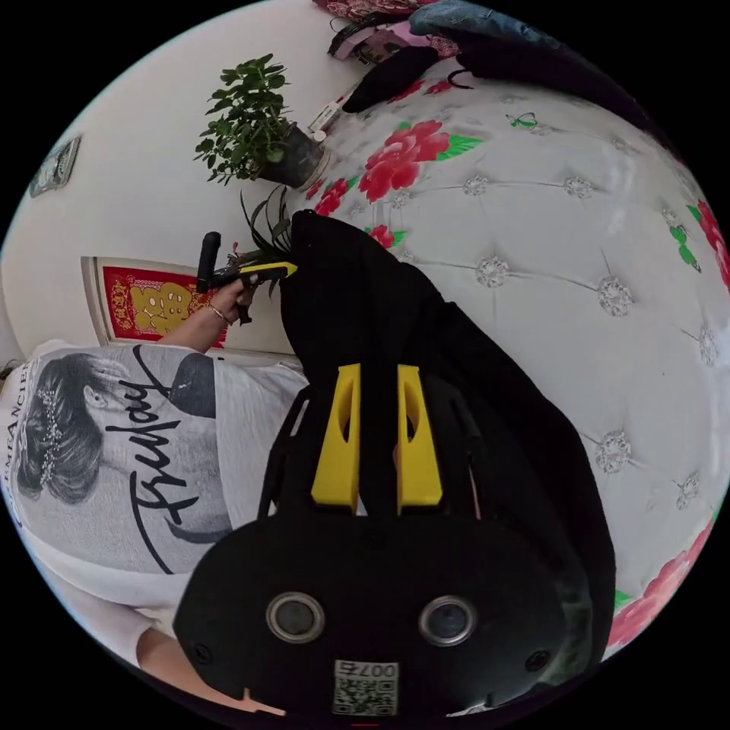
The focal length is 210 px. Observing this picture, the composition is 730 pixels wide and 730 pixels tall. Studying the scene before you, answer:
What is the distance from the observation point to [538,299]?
0.132 meters

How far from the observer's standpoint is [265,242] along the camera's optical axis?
2.475ft

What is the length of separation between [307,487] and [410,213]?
0.302 m

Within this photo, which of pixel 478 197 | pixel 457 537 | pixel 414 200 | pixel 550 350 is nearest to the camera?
pixel 457 537

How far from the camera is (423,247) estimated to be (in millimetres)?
214

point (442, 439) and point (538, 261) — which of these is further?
point (538, 261)

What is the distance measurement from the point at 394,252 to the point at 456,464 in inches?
10.20

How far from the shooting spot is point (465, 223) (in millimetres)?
176

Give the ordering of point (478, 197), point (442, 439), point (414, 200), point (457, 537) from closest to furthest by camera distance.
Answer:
point (457, 537) → point (442, 439) → point (478, 197) → point (414, 200)

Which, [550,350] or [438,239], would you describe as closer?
[550,350]

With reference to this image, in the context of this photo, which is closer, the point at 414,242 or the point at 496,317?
the point at 496,317

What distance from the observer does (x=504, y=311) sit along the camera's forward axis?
6.07 inches

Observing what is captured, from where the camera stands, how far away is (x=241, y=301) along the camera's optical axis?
367 mm

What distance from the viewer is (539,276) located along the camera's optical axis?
130 millimetres

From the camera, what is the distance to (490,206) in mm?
154

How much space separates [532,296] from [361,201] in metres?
0.320

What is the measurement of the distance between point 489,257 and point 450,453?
183 millimetres

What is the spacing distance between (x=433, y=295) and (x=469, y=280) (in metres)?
0.038

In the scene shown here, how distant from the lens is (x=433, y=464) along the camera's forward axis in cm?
6.7

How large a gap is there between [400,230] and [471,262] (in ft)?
0.382

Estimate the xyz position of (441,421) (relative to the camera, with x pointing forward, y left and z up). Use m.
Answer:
(0.082, -0.030, -0.020)

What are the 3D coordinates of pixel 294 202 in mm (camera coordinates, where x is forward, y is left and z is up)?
(541, 238, 552)

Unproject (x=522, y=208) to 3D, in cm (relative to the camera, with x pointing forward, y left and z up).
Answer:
(13.2, -14.4, 15.3)
